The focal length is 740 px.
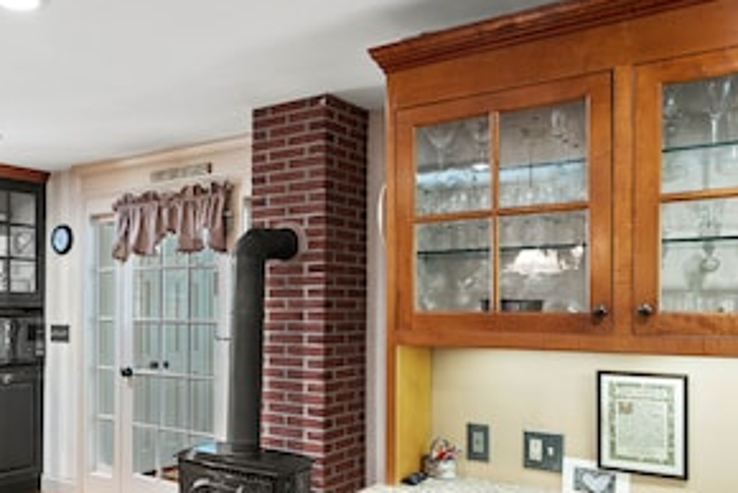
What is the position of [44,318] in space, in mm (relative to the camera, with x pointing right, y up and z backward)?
(-2453, -542, -5222)

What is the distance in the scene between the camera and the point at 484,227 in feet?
8.47

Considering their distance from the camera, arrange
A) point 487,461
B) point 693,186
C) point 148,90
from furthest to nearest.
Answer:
1. point 148,90
2. point 487,461
3. point 693,186

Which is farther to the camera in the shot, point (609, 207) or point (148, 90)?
point (148, 90)

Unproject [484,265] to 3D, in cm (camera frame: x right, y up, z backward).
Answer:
(35, -7, -258)

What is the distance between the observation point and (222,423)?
443 centimetres

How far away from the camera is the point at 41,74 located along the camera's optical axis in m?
3.12

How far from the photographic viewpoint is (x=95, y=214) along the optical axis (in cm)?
512

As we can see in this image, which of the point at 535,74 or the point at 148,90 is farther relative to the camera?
the point at 148,90

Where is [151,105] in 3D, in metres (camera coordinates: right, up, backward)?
(-1.13, 0.73, -3.73)

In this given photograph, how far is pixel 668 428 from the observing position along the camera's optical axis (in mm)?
2563

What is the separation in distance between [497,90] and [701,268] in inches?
31.1

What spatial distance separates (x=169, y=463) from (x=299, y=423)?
1499 millimetres

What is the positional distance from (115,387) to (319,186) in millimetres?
2327

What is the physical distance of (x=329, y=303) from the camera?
3.71m

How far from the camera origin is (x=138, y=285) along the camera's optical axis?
491 cm

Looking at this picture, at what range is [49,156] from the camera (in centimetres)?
477

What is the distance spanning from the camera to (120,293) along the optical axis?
497 centimetres

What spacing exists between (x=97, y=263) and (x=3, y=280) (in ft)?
2.31

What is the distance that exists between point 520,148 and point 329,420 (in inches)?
68.2

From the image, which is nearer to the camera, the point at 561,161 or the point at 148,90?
the point at 561,161

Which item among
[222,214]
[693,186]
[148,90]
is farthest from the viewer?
[222,214]

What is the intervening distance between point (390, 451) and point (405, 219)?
807mm
